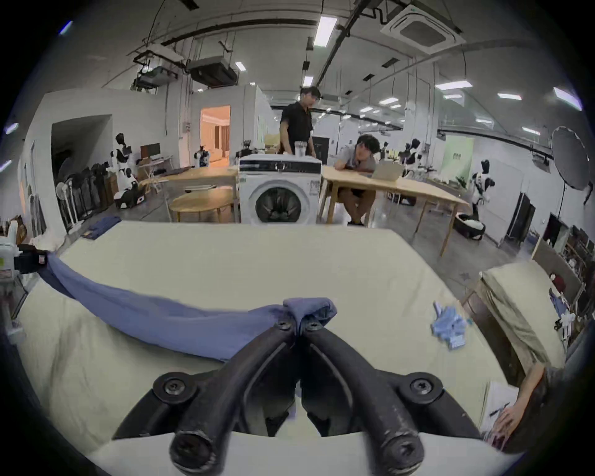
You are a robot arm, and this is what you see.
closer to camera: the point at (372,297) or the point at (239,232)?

point at (372,297)

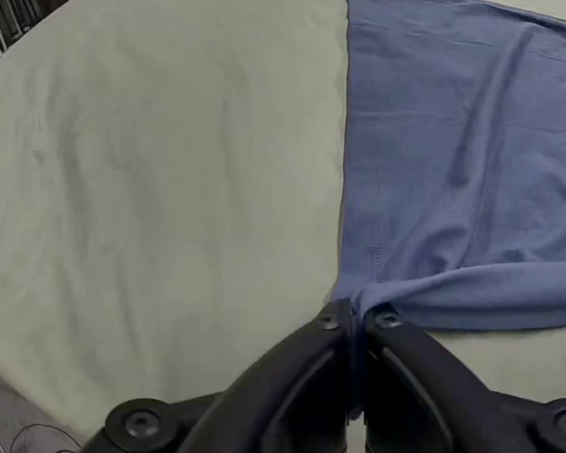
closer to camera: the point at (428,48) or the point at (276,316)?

point at (276,316)

